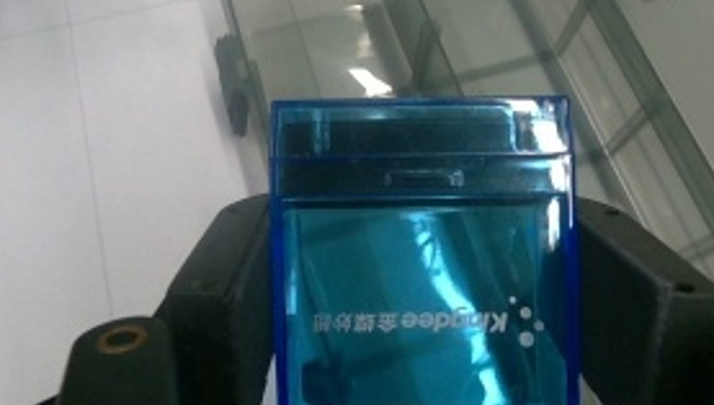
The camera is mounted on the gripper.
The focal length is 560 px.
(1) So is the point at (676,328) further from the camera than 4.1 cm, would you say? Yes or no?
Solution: yes
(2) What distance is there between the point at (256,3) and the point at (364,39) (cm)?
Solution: Around 5.0 cm, point to point.
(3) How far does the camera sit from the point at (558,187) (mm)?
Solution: I'd estimate 85 mm.
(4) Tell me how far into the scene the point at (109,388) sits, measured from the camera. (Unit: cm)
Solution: Roughly 5.8 cm.
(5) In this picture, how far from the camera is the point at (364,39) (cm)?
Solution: Estimated at 23.5 cm.
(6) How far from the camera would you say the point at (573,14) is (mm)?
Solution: Somewhere near 242 mm.
